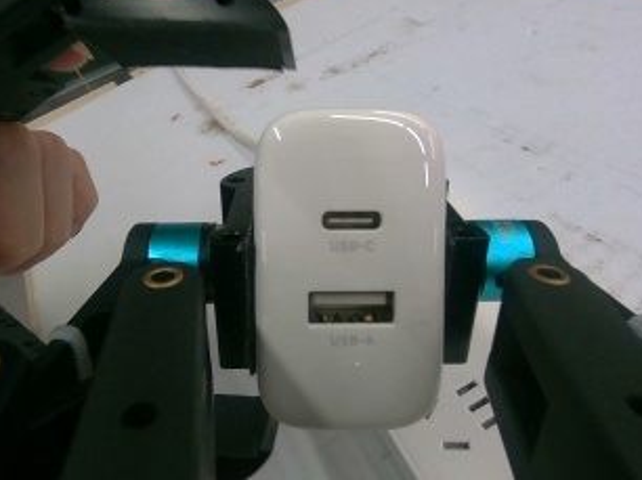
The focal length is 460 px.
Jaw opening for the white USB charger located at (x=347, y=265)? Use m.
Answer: 0.034 m
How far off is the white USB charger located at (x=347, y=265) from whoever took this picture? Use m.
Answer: 0.083 m
